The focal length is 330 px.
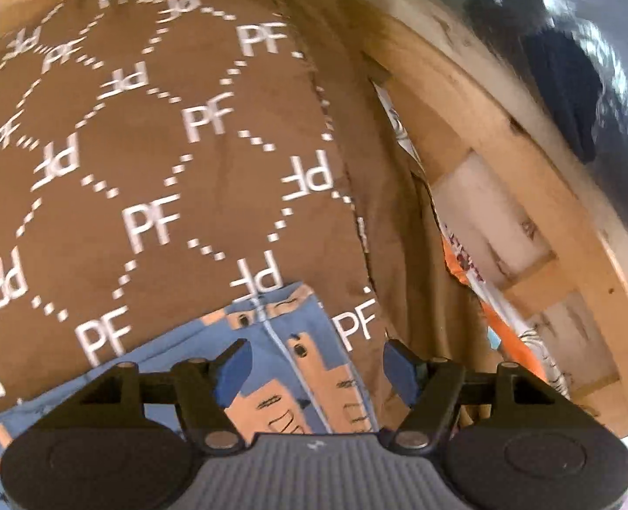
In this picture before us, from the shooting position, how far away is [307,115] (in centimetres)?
20.4

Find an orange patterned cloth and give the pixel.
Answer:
(502, 326)

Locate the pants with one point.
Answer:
(305, 370)

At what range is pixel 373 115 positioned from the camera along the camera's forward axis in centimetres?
25.7

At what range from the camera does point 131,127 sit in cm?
16.9

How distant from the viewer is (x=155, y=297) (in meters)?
0.170

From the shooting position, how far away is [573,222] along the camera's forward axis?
0.250 meters

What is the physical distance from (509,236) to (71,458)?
15.87 inches

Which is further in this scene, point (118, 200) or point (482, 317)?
point (482, 317)

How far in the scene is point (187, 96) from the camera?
183 millimetres

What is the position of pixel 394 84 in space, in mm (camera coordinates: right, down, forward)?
(89, -191, 320)

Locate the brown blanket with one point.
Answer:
(160, 160)

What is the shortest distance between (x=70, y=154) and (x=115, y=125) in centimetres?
3.4

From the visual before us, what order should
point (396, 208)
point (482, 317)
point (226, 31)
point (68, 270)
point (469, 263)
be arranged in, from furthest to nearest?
point (469, 263)
point (396, 208)
point (482, 317)
point (226, 31)
point (68, 270)

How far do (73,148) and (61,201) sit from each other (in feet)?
0.111

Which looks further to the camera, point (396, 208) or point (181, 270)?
point (396, 208)

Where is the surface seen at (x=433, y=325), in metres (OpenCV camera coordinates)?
(0.090, 0.053, 0.229)

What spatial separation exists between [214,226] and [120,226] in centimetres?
5.7

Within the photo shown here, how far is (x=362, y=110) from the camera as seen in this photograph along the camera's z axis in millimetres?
240

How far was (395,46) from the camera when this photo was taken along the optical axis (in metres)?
0.299
